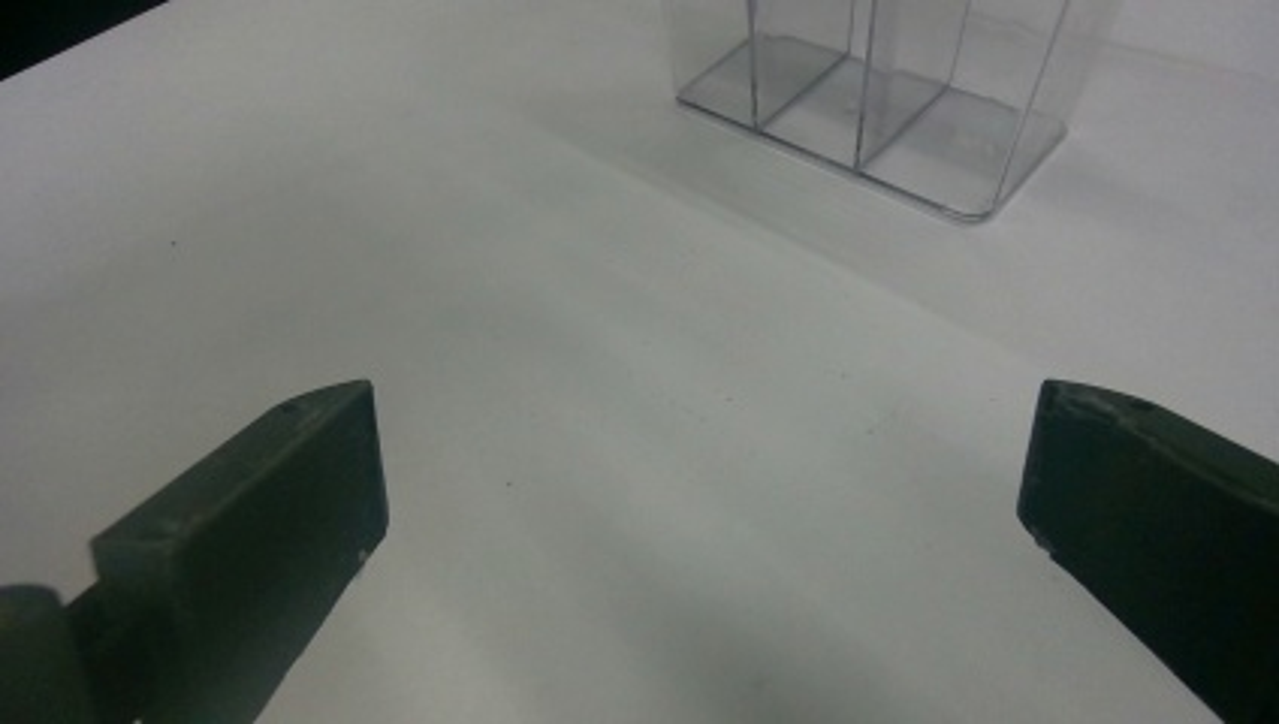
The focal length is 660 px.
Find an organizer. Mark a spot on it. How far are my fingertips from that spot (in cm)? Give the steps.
Where the fingertips would meet: at (690, 399), depth ~ 11.2 cm
Organizer: at (918, 88), depth ~ 18.8 cm
Forward = object depth - fingertip depth = 18.8 - 11.2 = 7.6 cm
Right of the fingertips ~ 7.2 cm
Down from the fingertips ~ -8.5 cm
Straight-line distance = sqrt(forward**2 + right**2 + down**2) = sqrt(7.6**2 + 7.2**2 + (-8.5)**2) = 13.5 cm
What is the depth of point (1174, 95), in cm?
21.2
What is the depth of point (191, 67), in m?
0.350
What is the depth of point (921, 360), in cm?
17.2
